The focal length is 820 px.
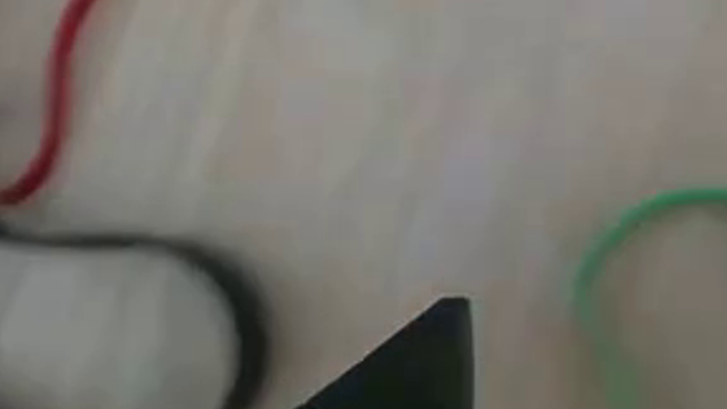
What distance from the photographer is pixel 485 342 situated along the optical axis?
0.451 ft

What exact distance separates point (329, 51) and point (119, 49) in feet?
0.12

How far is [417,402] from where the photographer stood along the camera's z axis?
0.250 feet

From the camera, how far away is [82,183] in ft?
0.50

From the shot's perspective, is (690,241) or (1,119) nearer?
(690,241)

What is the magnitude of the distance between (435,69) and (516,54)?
0.01m

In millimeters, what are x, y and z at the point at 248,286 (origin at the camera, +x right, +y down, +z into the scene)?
(-19, 14, 146)

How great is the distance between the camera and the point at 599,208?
0.14 metres

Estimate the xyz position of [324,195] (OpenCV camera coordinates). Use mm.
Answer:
(-6, -2, 145)

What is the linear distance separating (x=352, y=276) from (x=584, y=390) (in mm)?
44

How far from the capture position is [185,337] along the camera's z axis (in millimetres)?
147

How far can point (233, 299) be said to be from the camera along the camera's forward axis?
5.75 inches

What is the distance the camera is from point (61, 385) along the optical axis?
151 millimetres

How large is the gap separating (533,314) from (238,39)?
2.76 inches

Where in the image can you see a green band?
(687, 344)

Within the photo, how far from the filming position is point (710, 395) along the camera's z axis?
129 mm

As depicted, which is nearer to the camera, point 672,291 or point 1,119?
point 672,291
